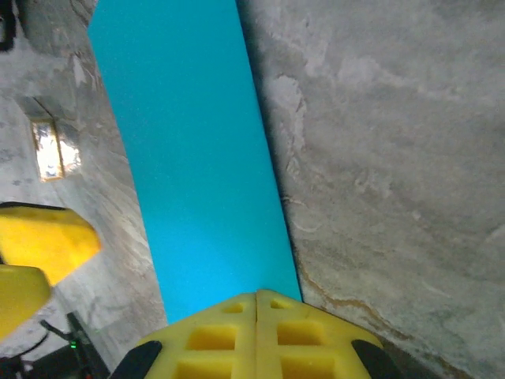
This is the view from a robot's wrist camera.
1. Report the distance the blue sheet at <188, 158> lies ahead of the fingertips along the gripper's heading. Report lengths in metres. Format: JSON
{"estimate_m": 0.033}
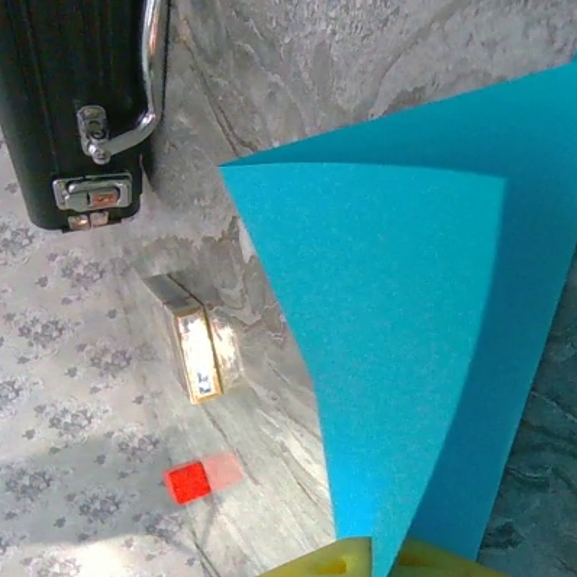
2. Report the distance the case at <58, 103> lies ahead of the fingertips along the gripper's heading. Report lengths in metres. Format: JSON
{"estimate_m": 0.207}
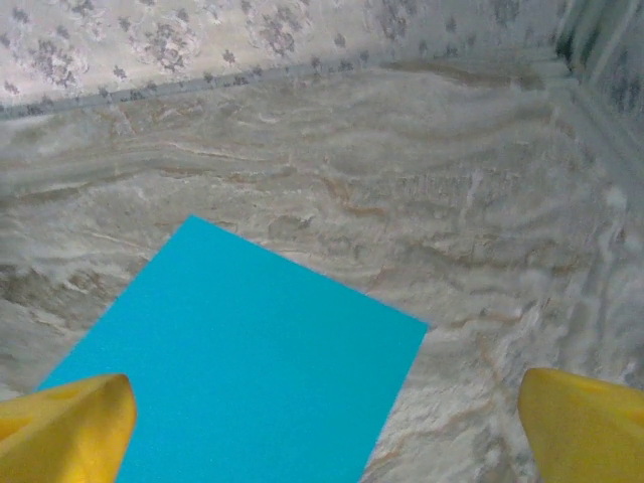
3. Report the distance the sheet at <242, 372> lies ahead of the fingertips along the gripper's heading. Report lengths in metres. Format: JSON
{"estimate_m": 0.112}
